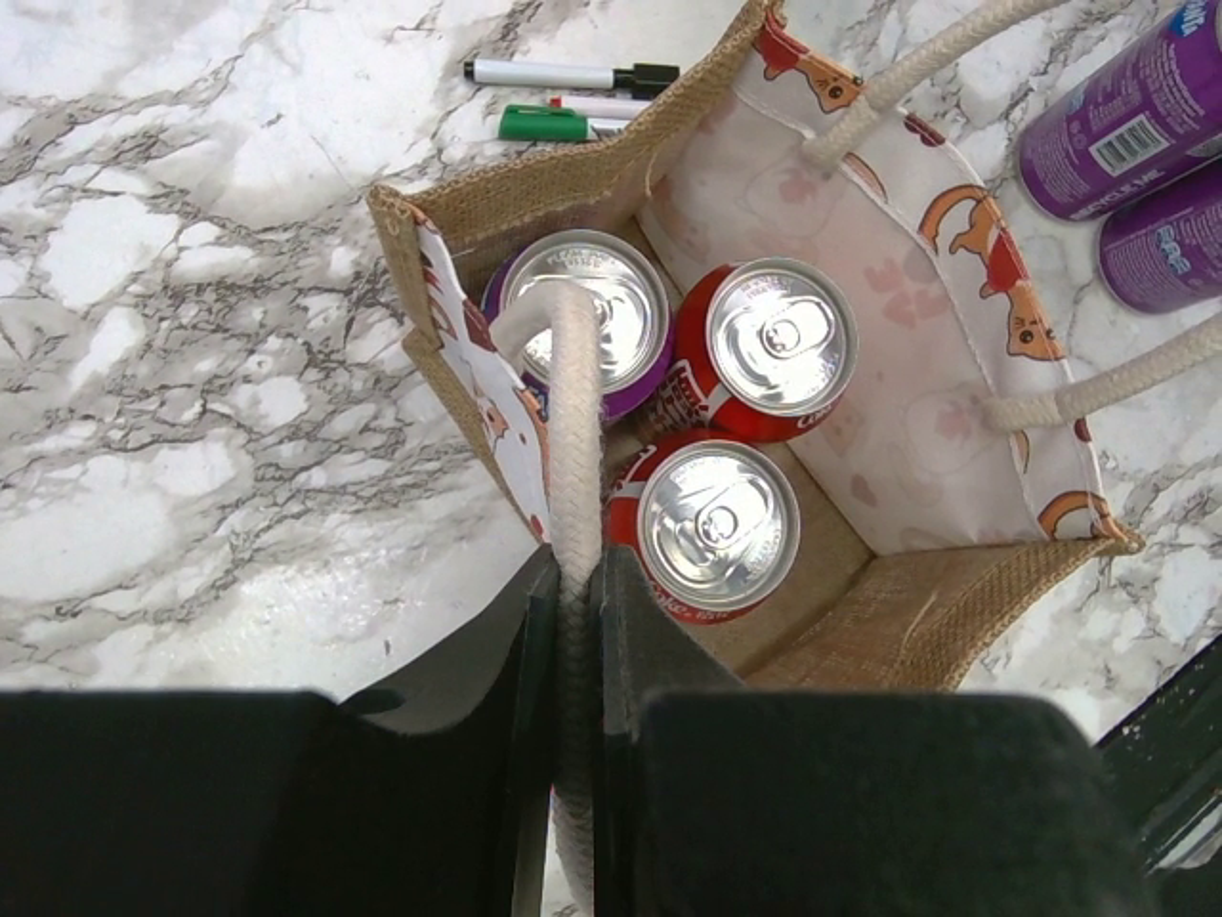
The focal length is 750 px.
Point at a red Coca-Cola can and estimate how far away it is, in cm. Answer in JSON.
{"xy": [766, 329], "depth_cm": 24.4}
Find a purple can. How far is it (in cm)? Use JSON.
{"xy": [1138, 125], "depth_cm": 33.5}
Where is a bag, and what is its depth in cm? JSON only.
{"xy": [948, 488], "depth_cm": 27.6}
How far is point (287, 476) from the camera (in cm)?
32.3
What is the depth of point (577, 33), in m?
0.368
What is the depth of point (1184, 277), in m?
0.376
